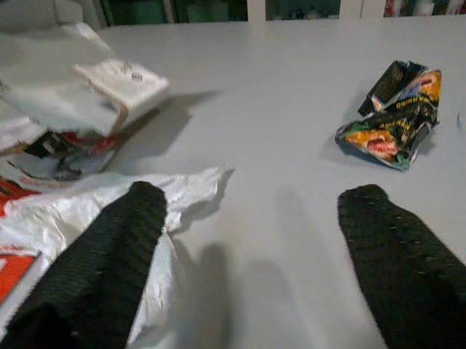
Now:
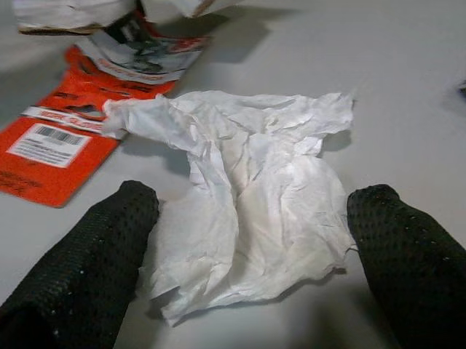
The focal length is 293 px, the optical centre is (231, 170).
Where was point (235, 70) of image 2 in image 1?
[146, 160]
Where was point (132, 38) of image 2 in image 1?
[53, 150]
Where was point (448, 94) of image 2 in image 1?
[328, 144]
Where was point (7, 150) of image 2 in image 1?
out of view
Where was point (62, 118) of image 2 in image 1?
out of view
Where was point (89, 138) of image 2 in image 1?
[4, 261]
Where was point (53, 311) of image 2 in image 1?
on the gripper
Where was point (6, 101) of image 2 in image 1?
out of view
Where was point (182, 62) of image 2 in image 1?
[98, 164]
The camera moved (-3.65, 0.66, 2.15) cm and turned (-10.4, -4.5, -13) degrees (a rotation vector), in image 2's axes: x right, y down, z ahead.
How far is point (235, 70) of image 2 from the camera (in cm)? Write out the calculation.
In image 1: (146, 160)
Lens distortion: small
Without the rotation = (146, 160) rotated by (10.4, 4.5, 13) degrees = (179, 90)
Disparity in x = 179 - 235 = -56 px
Pixels from centre = 179 - 231 = -52 px
Depth = (focal length * move right - pixels from centre * move ahead) / disparity = (293 * (-3.65) - (-52) * 2.15) / (-56) = (-1069.45 - (-111.8)) / (-56) = -957.65 / (-56) = 17.1 cm
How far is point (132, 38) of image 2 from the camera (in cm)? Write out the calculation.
In image 1: (53, 150)
Lens distortion: small
Without the rotation = (53, 150) rotated by (10.4, 4.5, 13) degrees = (91, 60)
Disparity in x = 91 - 132 = -41 px
Pixels from centre = 91 - 231 = -140 px
Depth = (focal length * move right - pixels from centre * move ahead) / disparity = (293 * (-3.65) - (-140) * 2.15) / (-41) = (-1069.45 - (-301)) / (-41) = -768.45 / (-41) = 18.7 cm
